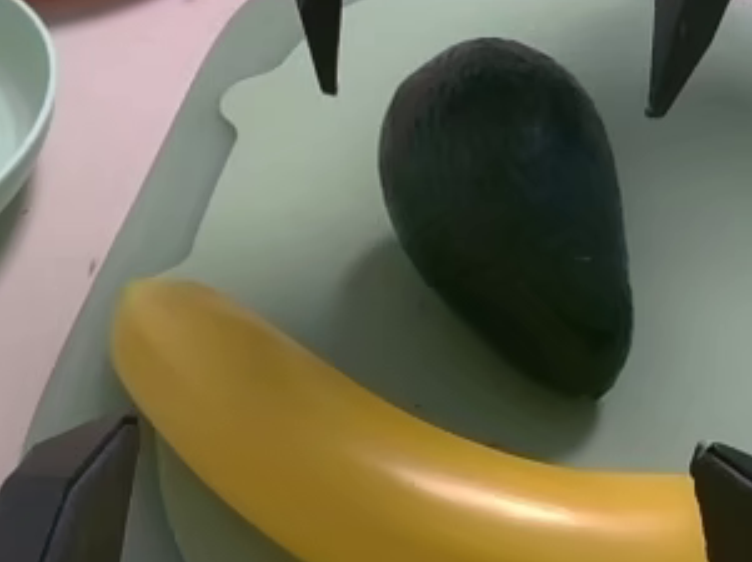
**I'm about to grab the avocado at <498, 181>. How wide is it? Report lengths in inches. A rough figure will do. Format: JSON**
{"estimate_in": 2}

